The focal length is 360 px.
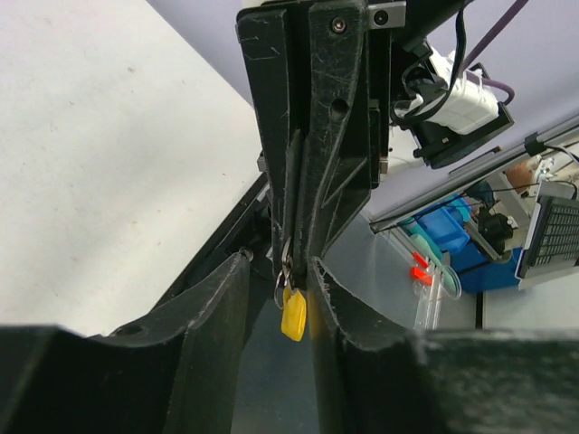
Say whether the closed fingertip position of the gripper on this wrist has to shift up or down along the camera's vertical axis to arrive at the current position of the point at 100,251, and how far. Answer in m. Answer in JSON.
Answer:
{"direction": "down", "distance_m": 0.027}

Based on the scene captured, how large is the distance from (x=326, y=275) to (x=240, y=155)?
0.650 m

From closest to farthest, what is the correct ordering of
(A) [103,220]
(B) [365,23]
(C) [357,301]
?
(C) [357,301]
(B) [365,23]
(A) [103,220]

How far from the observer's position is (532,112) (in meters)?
0.635

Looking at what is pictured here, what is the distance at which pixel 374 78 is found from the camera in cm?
18.0

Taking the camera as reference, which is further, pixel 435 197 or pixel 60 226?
pixel 435 197

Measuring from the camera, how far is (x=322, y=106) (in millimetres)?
154

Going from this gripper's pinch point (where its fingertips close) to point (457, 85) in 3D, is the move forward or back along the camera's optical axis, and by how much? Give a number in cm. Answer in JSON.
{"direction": "forward", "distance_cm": 18.7}

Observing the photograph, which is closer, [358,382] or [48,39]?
[358,382]

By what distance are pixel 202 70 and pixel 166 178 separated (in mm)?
298

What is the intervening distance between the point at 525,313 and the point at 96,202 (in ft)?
8.921

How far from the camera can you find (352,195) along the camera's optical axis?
0.197m

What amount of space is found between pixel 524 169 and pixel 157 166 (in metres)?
0.742

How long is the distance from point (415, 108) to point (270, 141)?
6.93 inches

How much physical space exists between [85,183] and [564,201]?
2.594 ft

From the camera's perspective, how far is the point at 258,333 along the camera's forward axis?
607mm

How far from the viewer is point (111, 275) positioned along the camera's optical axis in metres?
0.503

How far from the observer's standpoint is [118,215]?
540 millimetres

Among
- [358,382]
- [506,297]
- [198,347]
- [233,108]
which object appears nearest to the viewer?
[358,382]

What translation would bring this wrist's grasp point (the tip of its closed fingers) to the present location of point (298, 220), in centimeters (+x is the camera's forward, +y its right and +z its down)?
(0.8, 1.0, -1.7)

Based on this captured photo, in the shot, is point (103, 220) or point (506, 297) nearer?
point (103, 220)

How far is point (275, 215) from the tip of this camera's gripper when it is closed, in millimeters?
22

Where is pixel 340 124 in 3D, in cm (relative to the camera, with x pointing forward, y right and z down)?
(15.2, 2.3, -4.1)

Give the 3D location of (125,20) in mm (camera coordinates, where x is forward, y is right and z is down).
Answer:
(693, -320, -396)

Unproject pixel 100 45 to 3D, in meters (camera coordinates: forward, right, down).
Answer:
(0.637, -0.338, -0.318)

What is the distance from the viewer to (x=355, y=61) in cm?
14.6

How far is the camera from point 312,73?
15.2cm
